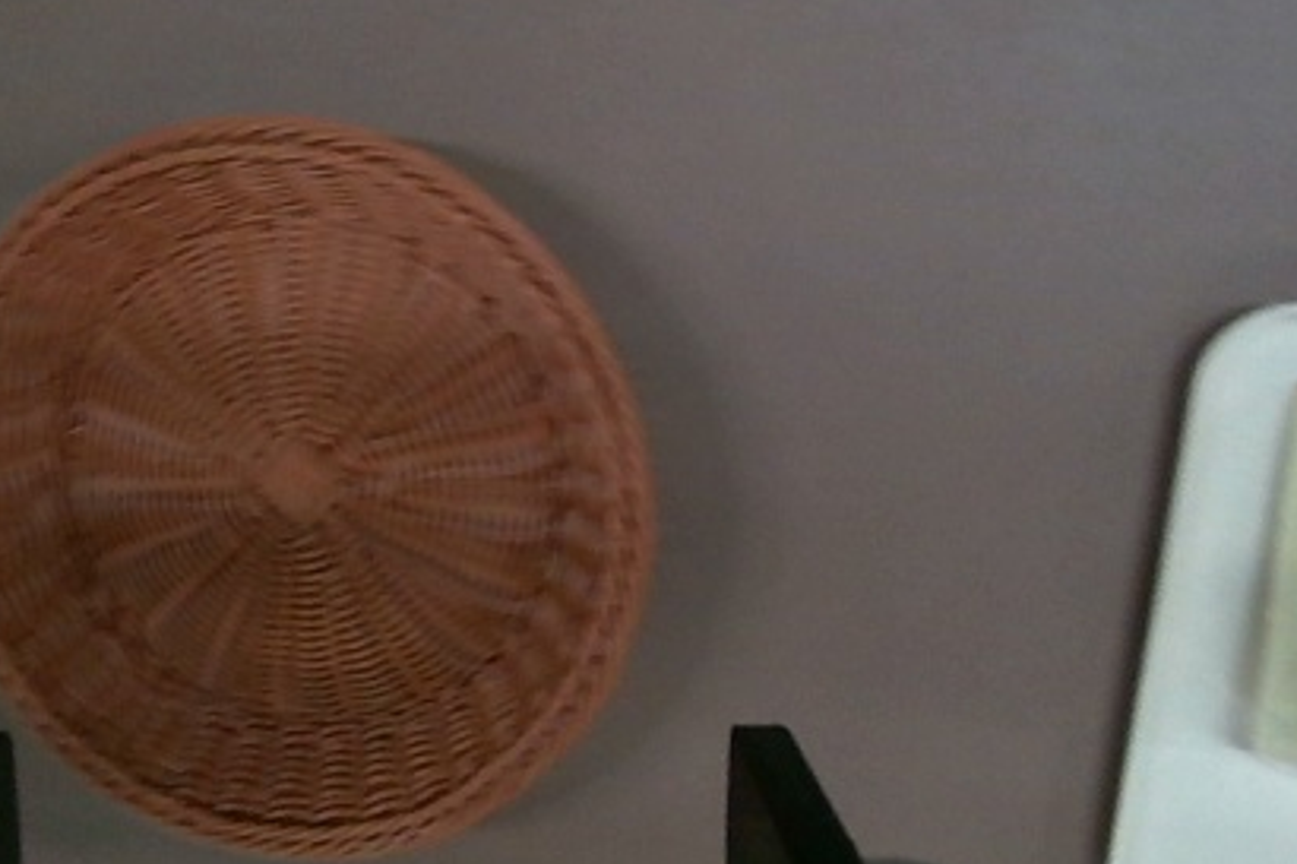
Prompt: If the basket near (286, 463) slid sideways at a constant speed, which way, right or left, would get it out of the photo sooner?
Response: left

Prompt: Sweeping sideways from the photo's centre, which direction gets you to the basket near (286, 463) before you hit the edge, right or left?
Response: left

